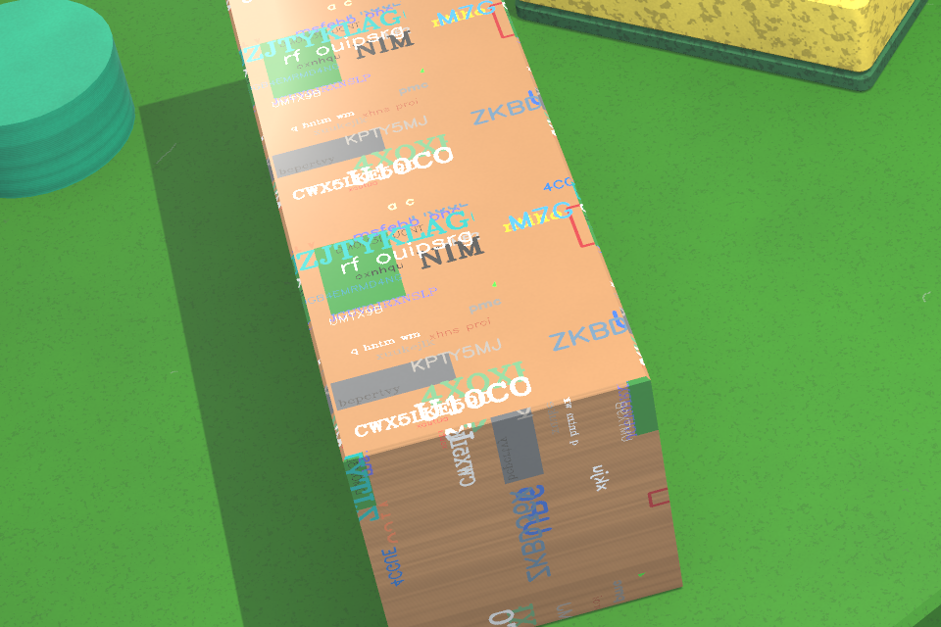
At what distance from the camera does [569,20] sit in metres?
0.791

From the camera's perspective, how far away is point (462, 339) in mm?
605

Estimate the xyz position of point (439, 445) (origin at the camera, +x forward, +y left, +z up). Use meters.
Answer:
(0.587, 0.007, -0.029)

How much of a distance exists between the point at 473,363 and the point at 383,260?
0.043 m

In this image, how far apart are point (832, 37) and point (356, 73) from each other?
0.144 m

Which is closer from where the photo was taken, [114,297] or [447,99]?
[447,99]

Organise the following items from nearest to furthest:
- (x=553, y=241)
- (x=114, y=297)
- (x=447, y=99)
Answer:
(x=553, y=241), (x=447, y=99), (x=114, y=297)

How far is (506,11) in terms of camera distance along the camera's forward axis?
69.0cm

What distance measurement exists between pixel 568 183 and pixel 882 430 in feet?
0.330

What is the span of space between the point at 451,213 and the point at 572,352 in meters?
0.058

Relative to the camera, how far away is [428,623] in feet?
2.049

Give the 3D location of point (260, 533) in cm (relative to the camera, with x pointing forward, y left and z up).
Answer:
(66.9, 5.2, -5.4)

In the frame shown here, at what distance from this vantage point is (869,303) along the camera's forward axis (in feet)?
2.277

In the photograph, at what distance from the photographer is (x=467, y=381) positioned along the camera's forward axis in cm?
59.5

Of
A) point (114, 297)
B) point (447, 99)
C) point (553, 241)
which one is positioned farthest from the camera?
point (114, 297)

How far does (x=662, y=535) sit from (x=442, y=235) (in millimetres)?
86

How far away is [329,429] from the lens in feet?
2.269

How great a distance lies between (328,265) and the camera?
63.0cm

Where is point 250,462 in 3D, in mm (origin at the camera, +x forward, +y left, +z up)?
(687, 56, -38)

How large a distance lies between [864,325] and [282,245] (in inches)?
6.44

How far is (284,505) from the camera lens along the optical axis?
2.214ft

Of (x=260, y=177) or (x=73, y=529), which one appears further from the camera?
(x=260, y=177)

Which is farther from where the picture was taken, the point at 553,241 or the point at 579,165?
the point at 579,165
